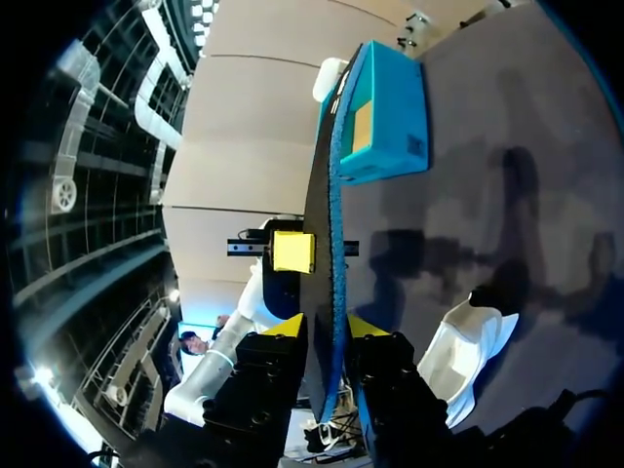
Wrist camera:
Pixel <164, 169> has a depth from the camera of 4.54m.
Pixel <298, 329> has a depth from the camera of 0.09m.
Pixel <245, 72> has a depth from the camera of 1.22m.
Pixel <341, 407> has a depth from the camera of 2.05m.
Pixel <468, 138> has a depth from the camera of 0.26m.
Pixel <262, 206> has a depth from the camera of 1.56m.
